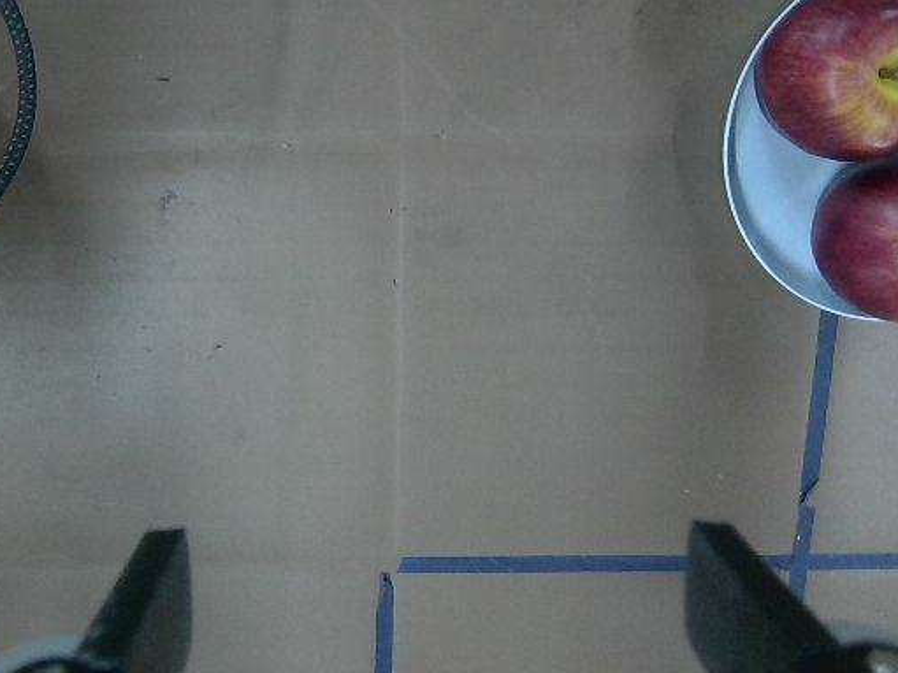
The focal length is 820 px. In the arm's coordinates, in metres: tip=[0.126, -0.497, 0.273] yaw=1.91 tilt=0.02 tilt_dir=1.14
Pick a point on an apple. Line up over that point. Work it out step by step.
Apple: pixel (844, 67)
Going straight down, the gripper lands at: (391, 301)
Gap right in the image ~ 0.192 m
Gap up in the image ~ 0.108 m
Image right, in the arm's axes = (cos(yaw), sin(yaw)) = (cos(1.91), sin(1.91)) = (-0.333, 0.943)
Image up, in the arm's axes = (-sin(yaw), cos(yaw)) = (-0.943, -0.333)
Move = gap right * image right + gap up * image up = 0.192 * (-0.333, 0.943) + 0.108 * (-0.943, -0.333) = (-0.166, 0.145) m
New position = tip + move = (0.126, -0.497) + (-0.166, 0.145) = (-0.040, -0.352) m
Length of the move = sqrt((-0.166)**2 + 0.145**2) = 0.220 m
Lined up already (within 0.02 m)? 0.220 >= 0.02, so no
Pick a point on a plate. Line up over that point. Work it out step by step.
Plate: pixel (777, 181)
Going straight down, the gripper lands at: (391, 301)
Gap right in the image ~ 0.196 m
Gap up in the image ~ 0.058 m
Image right, in the arm's axes = (cos(yaw), sin(yaw)) = (cos(1.91), sin(1.91)) = (-0.333, 0.943)
Image up, in the arm's axes = (-sin(yaw), cos(yaw)) = (-0.943, -0.333)
Move = gap right * image right + gap up * image up = 0.196 * (-0.333, 0.943) + 0.058 * (-0.943, -0.333) = (-0.120, 0.166) m
New position = tip + move = (0.126, -0.497) + (-0.120, 0.166) = (0.006, -0.331) m
Length of the move = sqrt((-0.120)**2 + 0.166**2) = 0.205 m
Lined up already (within 0.02 m)? 0.205 >= 0.02, so no
